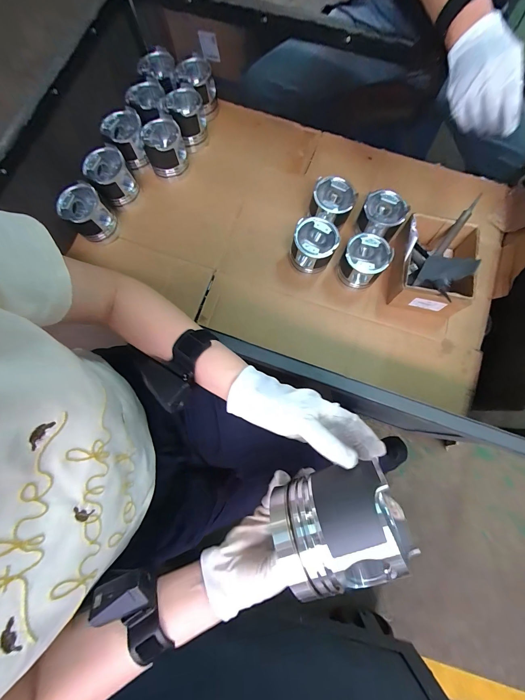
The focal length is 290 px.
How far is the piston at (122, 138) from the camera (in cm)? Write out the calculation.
Edges: (119, 110), (133, 170)
Real size ≈ 15.4 cm
Size in the image = √((133 - 119)² + (170 - 110)²) = 62 px
Depth = focal length × real size / size in the image = 290 × 15.4 / 62 = 72.0 cm
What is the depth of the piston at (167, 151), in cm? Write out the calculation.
Edges: (156, 119), (174, 177)
Real size ≈ 15.4 cm
Size in the image = √((174 - 156)² + (177 - 119)²) = 61 px
Depth = focal length × real size / size in the image = 290 × 15.4 / 61 = 73.2 cm
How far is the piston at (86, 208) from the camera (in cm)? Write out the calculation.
Edges: (64, 190), (111, 237)
Real size ≈ 16.1 cm
Size in the image = √((111 - 64)² + (237 - 190)²) = 66 px
Depth = focal length × real size / size in the image = 290 × 16.1 / 66 = 70.7 cm
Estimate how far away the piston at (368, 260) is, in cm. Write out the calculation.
Edges: (377, 235), (351, 287)
Real size ≈ 13.5 cm
Size in the image = √((377 - 351)² + (287 - 235)²) = 58 px
Depth = focal length × real size / size in the image = 290 × 13.5 / 58 = 67.5 cm
